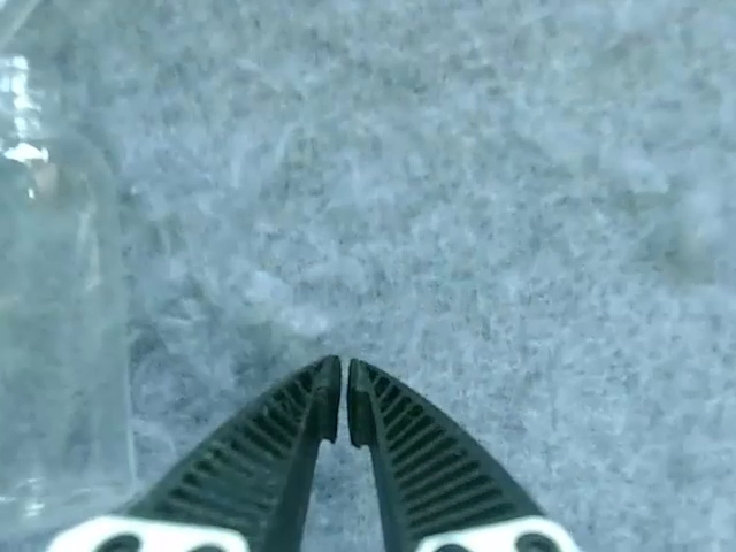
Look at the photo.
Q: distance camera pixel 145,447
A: Depth: 0.137 metres.
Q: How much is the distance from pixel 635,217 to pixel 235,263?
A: It's about 0.107 metres.
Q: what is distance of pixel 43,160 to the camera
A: Pixel 43,160 sits about 0.148 metres away.
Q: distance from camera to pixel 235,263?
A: Around 0.141 metres.
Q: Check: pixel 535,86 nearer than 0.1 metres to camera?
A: nope
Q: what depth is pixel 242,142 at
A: Its depth is about 0.145 metres.
